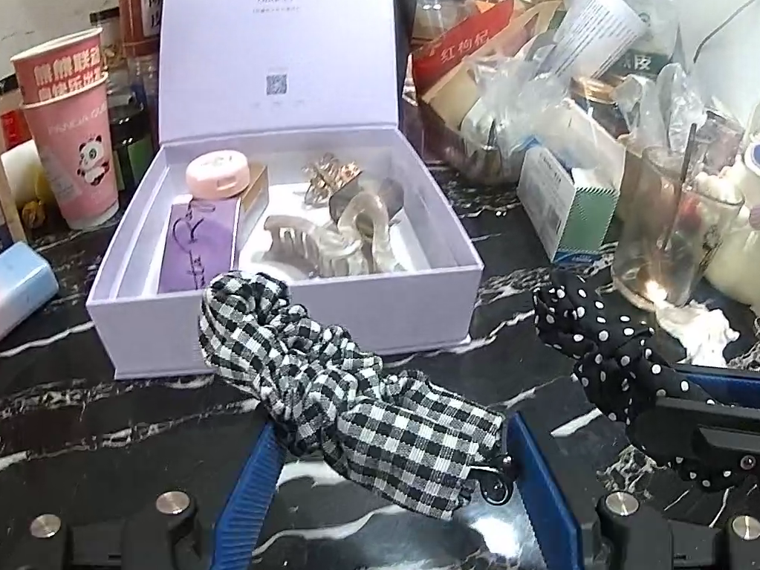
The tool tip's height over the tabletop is 3.8 in.
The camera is 8.1 in above the tabletop.
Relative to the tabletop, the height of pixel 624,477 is 0.0 in.
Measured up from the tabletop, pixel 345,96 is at 3.4 in.
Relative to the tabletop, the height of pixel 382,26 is 5.9 in.
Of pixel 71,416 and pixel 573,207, pixel 573,207 is higher.
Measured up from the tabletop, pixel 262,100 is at 3.4 in.
